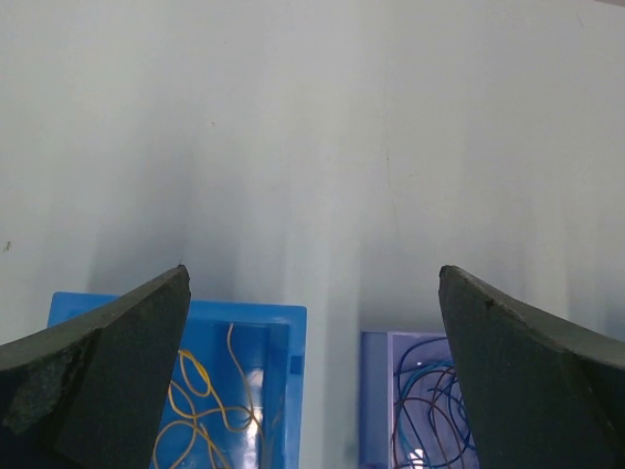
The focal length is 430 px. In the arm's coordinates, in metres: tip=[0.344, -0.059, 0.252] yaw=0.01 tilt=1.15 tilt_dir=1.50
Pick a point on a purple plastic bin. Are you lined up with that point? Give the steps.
Purple plastic bin: pixel (383, 350)
Going straight down, the gripper lands at: (278, 308)
Error right in the image ≈ 0.084 m
Error up in the image ≈ -0.027 m
Image right, in the arm's axes = (cos(yaw), sin(yaw)) = (cos(0.01), sin(0.01)) = (1.000, 0.010)
Image up, in the arm's axes = (-sin(yaw), cos(yaw)) = (-0.010, 1.000)
Move = error right × image right + error up × image up = 0.084 × (1.000, 0.010) + (-0.027) × (-0.010, 1.000) = (0.084, -0.026) m
Goal = tip + move = (0.344, -0.059) + (0.084, -0.026) = (0.428, -0.085) m
Distance to move = √(0.084² + (-0.026)²) = 0.088 m
Lined up (within 0.02 m)? 0.088 ≥ 0.02, so no
